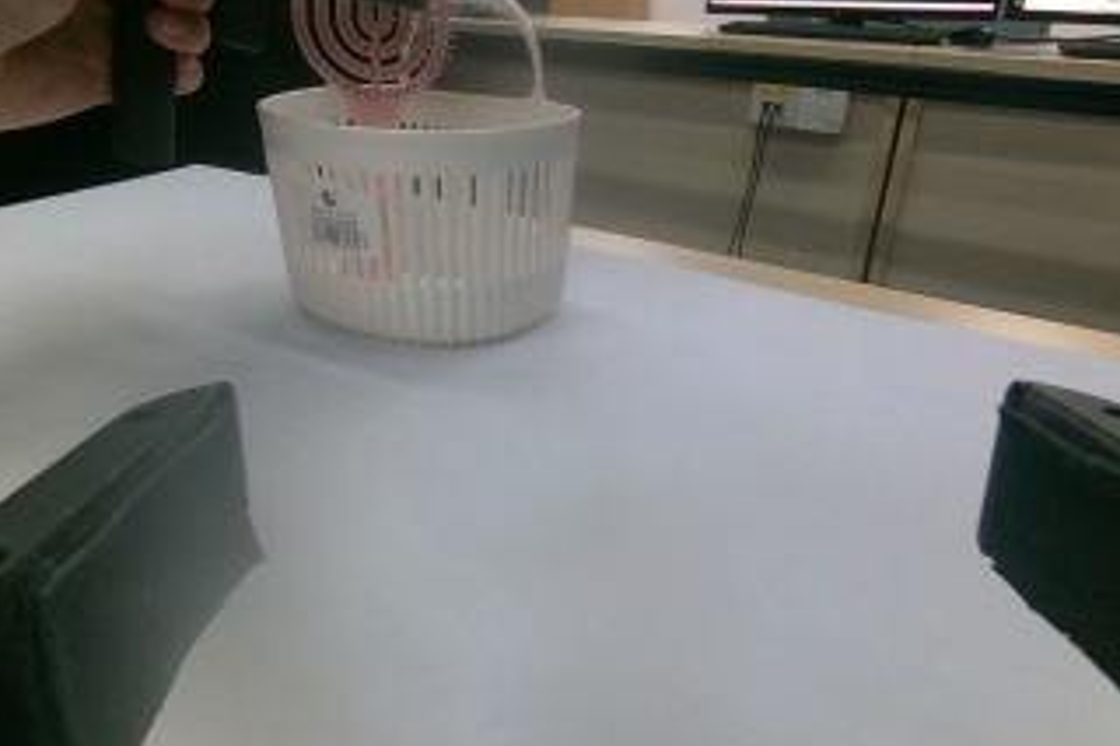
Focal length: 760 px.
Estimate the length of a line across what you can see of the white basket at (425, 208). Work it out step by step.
Actual size ≈ 15.2 cm
Edge pixels: (284, 254), (577, 148)
Size in the image = sqrt((577 - 284)^2 + (254 - 148)^2) = 312 px
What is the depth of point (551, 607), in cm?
21.5
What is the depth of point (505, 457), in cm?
28.1
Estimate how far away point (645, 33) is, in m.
1.469
